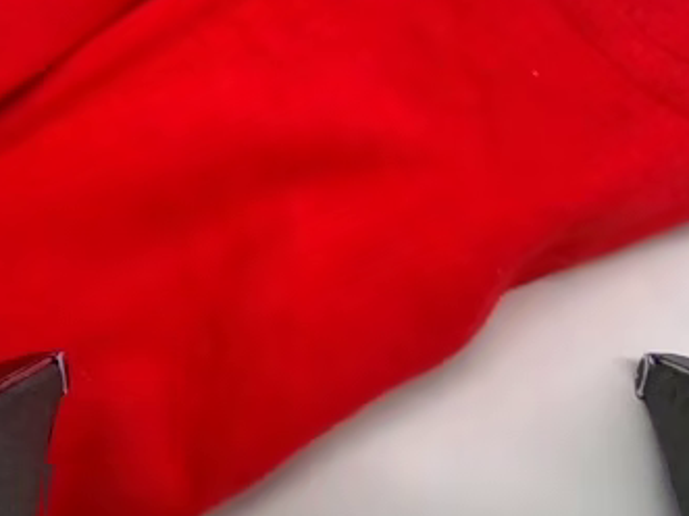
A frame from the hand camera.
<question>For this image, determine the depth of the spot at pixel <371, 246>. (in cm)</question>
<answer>Estimated at 10.2 cm.</answer>
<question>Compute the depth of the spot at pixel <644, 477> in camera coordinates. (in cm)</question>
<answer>10.0 cm from the camera.</answer>
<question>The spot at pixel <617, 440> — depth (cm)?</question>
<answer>Estimated at 10.2 cm.</answer>
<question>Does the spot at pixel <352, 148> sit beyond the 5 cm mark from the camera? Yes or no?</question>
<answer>Yes</answer>
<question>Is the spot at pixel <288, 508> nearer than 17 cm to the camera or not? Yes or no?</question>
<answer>Yes</answer>
